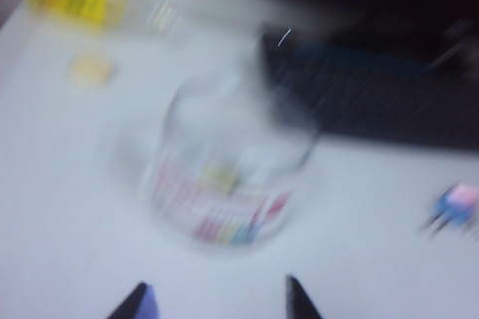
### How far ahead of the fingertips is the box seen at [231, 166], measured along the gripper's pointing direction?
The box seen at [231, 166]: 137 millimeters.

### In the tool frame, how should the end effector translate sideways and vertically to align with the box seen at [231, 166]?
Go 10 millimeters to the left and 66 millimeters down.

